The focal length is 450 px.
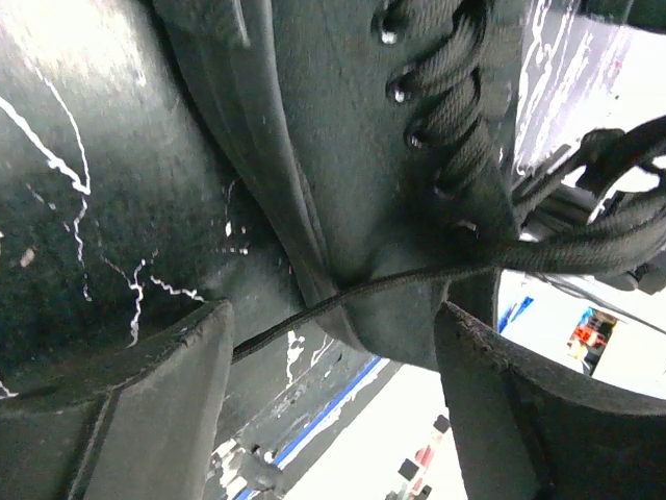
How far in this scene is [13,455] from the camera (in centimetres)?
5.1

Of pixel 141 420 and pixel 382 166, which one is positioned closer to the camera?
pixel 141 420

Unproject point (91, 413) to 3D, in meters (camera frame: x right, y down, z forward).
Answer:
(-0.035, 0.023, 0.064)

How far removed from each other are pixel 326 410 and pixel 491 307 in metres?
0.151

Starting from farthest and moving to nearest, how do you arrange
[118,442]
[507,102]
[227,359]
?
[227,359]
[507,102]
[118,442]

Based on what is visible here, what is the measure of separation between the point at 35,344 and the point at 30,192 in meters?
0.038

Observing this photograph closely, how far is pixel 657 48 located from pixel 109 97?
0.701 m

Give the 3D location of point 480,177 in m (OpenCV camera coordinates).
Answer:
(0.039, -0.019, 0.120)

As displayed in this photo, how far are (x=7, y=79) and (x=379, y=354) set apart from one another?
0.507 ft

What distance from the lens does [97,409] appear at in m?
0.066

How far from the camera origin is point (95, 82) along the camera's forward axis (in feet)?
0.290

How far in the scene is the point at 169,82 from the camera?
0.100 m

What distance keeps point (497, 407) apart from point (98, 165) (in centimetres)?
9.7

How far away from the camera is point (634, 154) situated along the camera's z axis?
0.413 feet

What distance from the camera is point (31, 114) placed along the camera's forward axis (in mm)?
82

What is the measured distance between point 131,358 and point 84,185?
0.125 ft

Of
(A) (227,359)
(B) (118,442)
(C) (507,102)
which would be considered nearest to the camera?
(B) (118,442)

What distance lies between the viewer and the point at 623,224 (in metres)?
0.114

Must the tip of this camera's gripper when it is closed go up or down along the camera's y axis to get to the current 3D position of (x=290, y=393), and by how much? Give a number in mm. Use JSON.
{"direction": "down", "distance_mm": 56}

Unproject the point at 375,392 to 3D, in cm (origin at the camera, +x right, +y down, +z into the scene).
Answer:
(3.4, 11.4, 35.8)

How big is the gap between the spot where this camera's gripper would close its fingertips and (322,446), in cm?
20.6

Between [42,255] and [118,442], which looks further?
[42,255]

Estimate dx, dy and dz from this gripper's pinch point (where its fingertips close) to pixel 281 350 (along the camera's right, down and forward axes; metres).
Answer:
(-0.023, 0.026, 0.053)

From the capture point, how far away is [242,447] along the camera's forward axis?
8.69 inches

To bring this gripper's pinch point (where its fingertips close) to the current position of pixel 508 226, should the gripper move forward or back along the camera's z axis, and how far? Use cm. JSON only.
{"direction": "back", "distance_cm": 2.2}

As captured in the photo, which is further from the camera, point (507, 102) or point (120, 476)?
point (507, 102)

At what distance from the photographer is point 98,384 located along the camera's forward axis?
0.078 m
